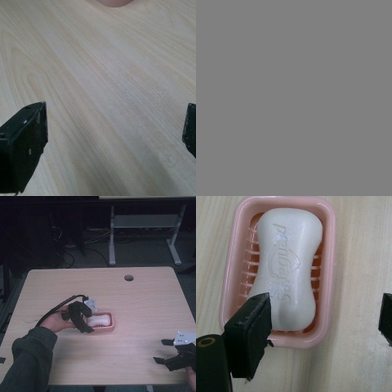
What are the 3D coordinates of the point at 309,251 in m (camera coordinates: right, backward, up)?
(0.012, -0.130, 0.031)

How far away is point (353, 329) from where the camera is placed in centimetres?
15.7

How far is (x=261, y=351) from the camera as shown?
83mm

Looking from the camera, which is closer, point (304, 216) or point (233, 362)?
point (233, 362)

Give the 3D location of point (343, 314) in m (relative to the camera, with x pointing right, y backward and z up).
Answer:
(0.046, -0.160, -0.019)

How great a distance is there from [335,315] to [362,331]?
2.8cm

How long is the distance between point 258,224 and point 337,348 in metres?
0.12

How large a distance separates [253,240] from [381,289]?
0.13m

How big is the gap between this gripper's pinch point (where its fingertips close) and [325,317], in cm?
2.3

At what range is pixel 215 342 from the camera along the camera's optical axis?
68 millimetres

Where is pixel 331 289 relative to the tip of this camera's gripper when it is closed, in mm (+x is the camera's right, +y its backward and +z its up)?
(8, -23, 10)

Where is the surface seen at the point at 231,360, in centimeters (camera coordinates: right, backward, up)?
(-2.4, -7.1, -2.6)

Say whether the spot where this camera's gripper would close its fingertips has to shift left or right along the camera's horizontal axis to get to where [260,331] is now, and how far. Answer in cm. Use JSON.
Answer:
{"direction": "left", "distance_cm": 3.6}

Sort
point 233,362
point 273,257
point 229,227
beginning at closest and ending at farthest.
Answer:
point 233,362 → point 273,257 → point 229,227

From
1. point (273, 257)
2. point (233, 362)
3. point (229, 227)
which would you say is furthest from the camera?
point (229, 227)

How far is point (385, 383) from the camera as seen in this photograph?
0.15 metres

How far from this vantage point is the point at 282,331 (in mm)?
136

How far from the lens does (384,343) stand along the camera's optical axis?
0.15 meters

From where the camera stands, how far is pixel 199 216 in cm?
19.0

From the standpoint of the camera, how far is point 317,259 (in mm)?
151

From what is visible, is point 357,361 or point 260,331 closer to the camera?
point 260,331

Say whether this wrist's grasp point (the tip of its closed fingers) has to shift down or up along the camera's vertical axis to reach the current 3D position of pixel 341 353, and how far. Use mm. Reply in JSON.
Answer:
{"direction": "down", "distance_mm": 47}

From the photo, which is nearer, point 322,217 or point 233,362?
point 233,362

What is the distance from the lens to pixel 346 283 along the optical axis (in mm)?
164

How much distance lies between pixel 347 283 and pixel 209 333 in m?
0.14

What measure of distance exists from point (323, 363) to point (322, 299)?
0.205 ft

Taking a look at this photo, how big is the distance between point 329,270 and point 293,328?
0.05m
